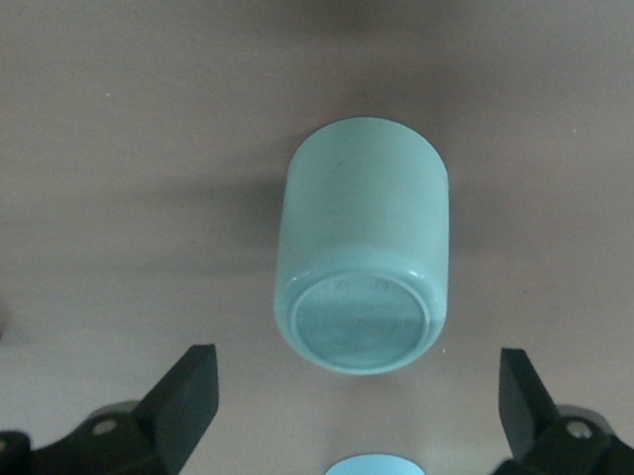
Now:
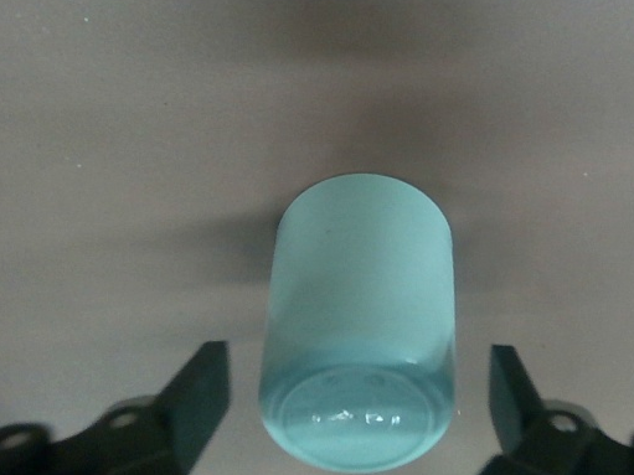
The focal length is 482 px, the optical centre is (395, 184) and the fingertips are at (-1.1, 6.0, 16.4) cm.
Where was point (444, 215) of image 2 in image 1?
[443, 160]
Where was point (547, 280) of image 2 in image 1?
[532, 237]
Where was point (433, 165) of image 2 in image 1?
[433, 116]
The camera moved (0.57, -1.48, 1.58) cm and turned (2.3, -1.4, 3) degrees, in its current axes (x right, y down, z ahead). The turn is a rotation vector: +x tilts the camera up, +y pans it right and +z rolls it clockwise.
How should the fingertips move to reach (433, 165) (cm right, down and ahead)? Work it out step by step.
In image 1: (433, 116)
Lens distortion: small
Without the rotation = (433, 116) rotated by (-2.3, 1.4, -3) degrees = (442, 133)
Disparity in y = 133 - 165 = -32 px
Pixels from centre = 133 - 184 = -51 px
Depth = (focal length * move down - pixels from centre * move ahead) / disparity = (482 * (-1.48) - (-51) * 1.58) / (-32) = (-713.36 - (-80.58)) / (-32) = -632.78 / (-32) = 19.8 cm
Right of the camera = (x - centre x) * depth / focal length = (433 - 395) * 19.8 / 482 = 1.6 cm
Down from the camera = (y - centre y) * depth / focal length = (165 - 184) * 19.8 / 482 = -0.8 cm
Offset = (right, down, depth) - fingertips = (1.6, -0.8, 19.8) - (-1.1, 6.0, 16.4) = (2.7, -6.8, 3.4) cm
Between the fingers? no
